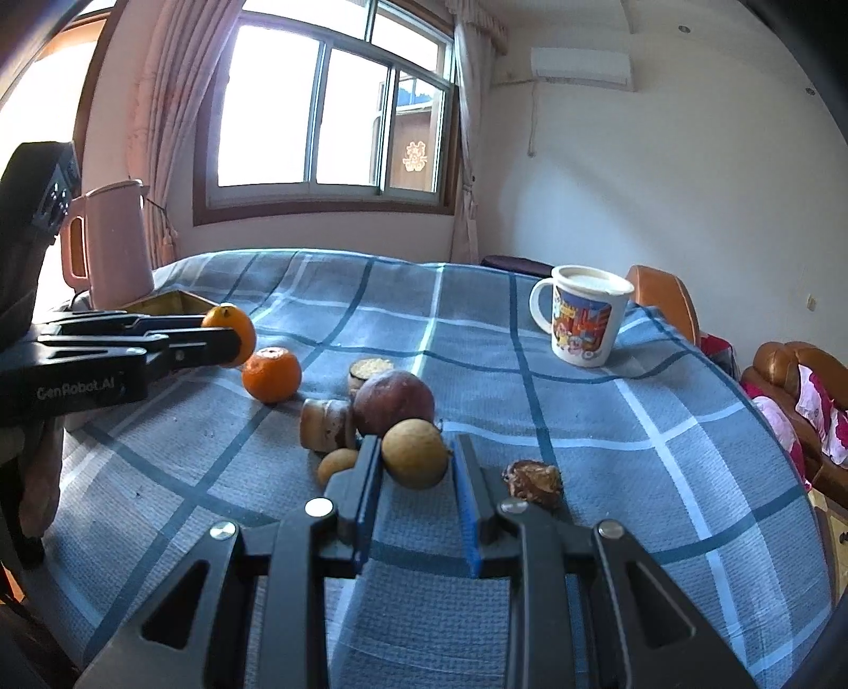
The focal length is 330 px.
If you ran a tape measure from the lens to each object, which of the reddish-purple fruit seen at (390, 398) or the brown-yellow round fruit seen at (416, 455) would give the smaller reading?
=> The brown-yellow round fruit
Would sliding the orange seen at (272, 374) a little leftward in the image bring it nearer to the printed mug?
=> No
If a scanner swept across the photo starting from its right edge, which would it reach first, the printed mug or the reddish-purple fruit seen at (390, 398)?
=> The printed mug
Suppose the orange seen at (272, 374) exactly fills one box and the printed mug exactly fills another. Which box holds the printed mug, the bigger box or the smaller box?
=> The bigger box
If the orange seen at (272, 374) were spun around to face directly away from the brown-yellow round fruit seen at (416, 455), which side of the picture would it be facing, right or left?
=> Left
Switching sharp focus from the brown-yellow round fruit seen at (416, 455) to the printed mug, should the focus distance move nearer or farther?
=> Farther
